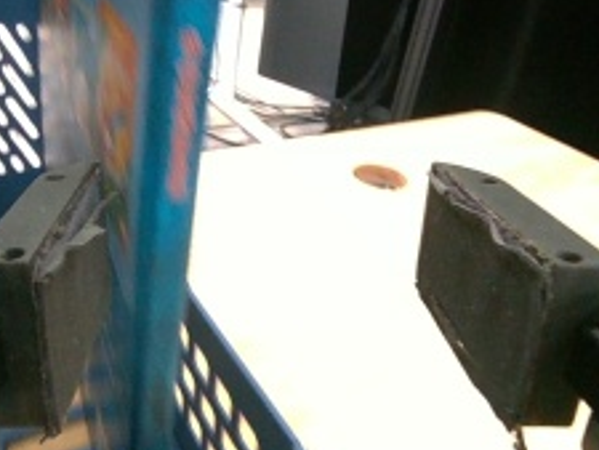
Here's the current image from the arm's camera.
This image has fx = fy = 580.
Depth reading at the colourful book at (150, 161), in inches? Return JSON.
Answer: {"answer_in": 3.9}
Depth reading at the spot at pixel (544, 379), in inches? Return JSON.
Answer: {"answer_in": 3.3}
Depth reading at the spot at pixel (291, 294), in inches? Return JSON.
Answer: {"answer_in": 14.1}
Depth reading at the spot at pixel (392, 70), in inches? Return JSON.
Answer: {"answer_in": 71.8}
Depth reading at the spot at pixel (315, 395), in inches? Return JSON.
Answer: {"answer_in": 11.7}
